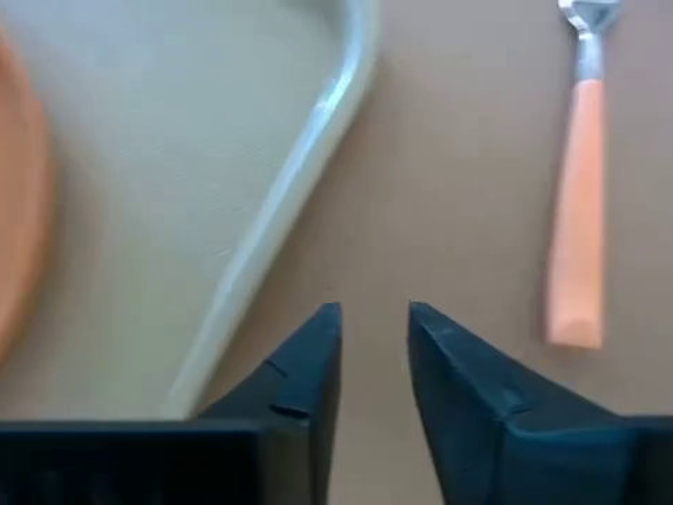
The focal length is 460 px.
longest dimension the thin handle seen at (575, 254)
0.113 m

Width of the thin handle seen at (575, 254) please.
0.018 m

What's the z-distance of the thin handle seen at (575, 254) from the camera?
0.183 m

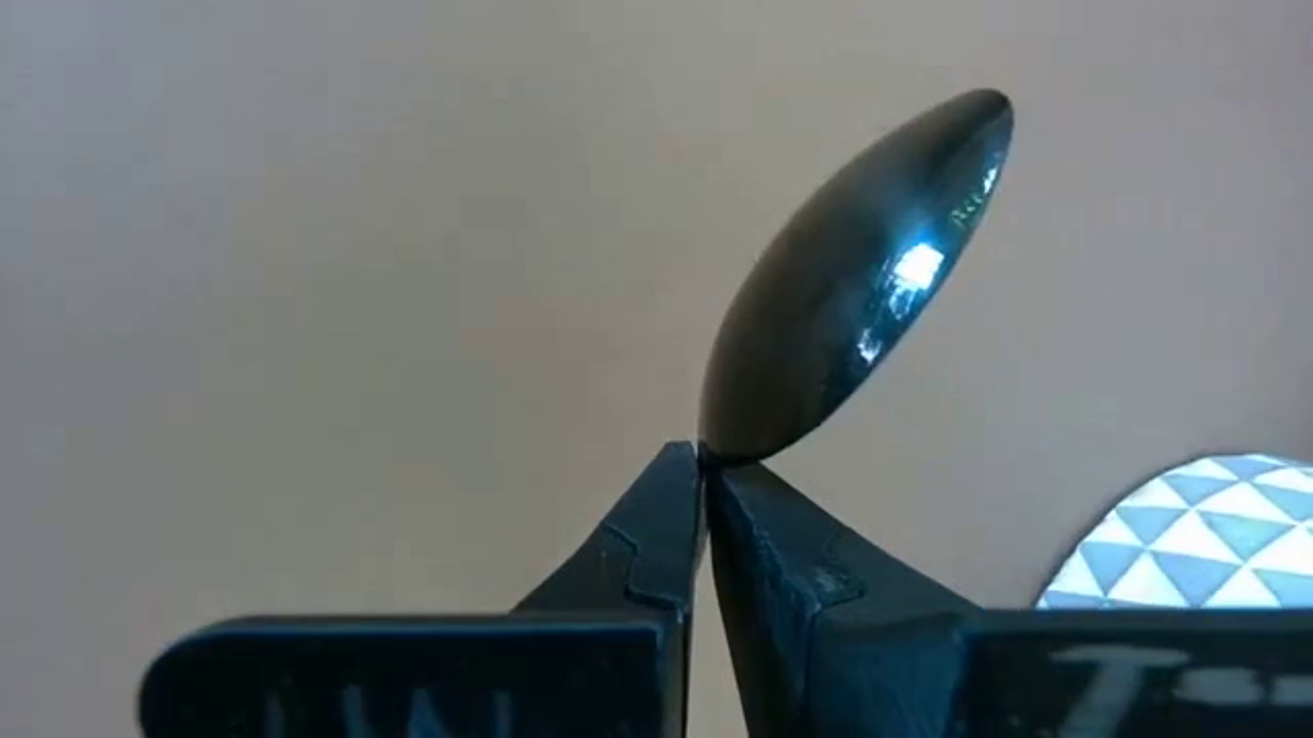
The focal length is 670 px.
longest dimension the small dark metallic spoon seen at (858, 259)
0.062 m

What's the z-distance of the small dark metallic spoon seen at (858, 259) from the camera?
0.083 m

